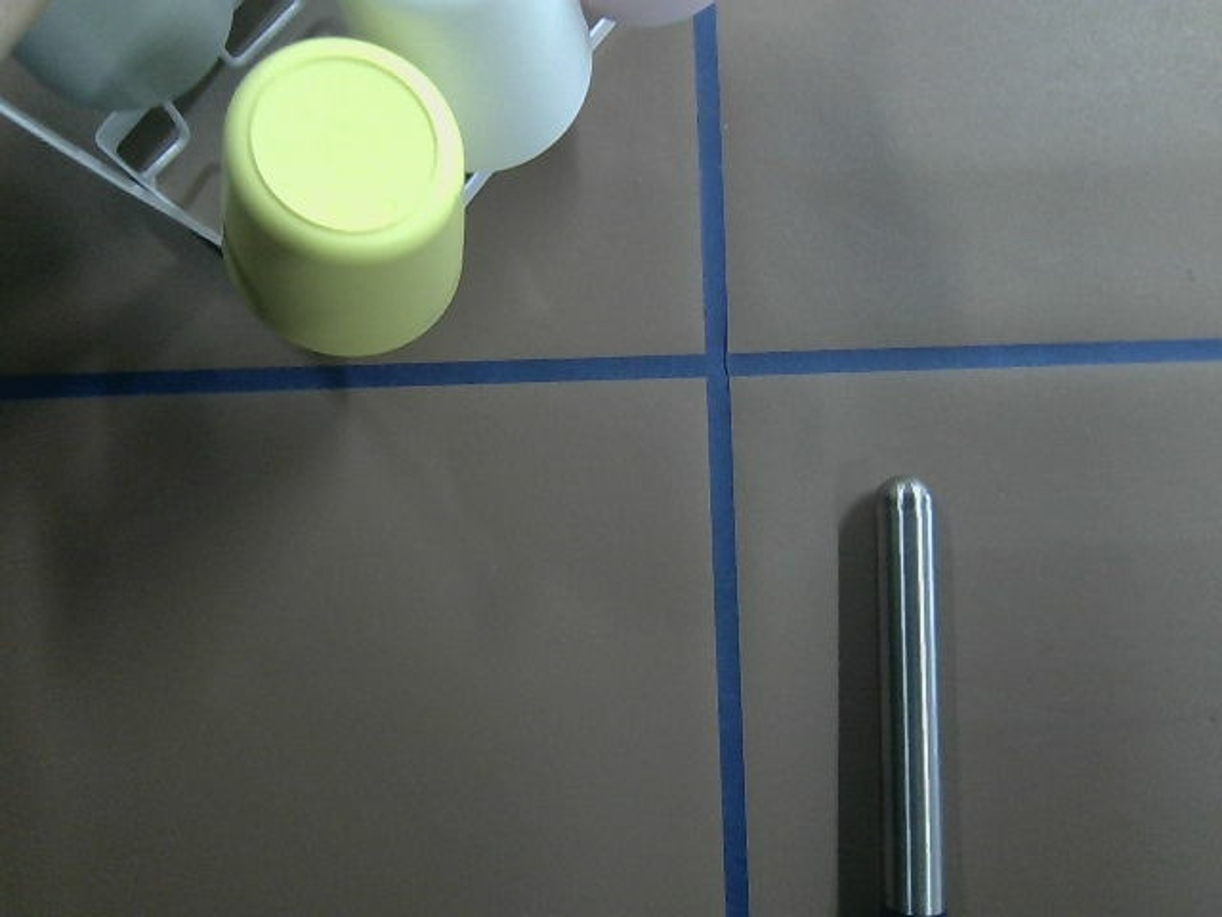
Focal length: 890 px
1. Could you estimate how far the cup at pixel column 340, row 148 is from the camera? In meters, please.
It's 0.214 m away.
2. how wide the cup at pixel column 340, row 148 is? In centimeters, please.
Just about 5.6 cm.
